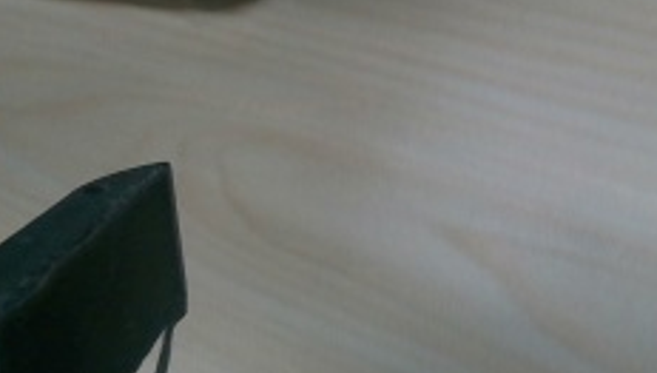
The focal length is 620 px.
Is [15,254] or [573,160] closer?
[15,254]

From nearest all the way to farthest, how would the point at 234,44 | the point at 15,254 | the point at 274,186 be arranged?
the point at 15,254 → the point at 274,186 → the point at 234,44

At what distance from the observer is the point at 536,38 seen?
190mm

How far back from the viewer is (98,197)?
0.078 metres

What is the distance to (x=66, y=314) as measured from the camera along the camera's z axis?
6.7cm

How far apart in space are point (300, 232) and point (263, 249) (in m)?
0.011

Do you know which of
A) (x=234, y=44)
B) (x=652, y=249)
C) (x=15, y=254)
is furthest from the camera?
(x=234, y=44)

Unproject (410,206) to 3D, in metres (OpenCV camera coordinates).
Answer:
(0.023, 0.005, 0.172)

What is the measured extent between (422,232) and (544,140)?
45 millimetres

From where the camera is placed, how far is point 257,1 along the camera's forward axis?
21.8 centimetres

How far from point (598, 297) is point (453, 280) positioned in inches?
1.46

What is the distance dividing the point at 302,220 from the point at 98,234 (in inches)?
4.16

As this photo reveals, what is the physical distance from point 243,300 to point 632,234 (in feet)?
0.343

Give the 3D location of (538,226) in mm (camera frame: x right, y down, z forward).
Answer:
(57, 11, 162)

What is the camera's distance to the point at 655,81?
175 millimetres

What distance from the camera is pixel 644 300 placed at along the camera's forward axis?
0.484 ft

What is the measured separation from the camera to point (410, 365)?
0.153 meters

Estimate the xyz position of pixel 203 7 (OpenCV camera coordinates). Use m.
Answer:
(-0.043, -0.063, 0.221)

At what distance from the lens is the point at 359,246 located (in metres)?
0.169

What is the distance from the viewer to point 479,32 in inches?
7.69

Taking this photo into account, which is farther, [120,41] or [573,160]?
[120,41]

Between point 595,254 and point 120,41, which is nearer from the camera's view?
point 595,254

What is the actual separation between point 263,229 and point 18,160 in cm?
8.3
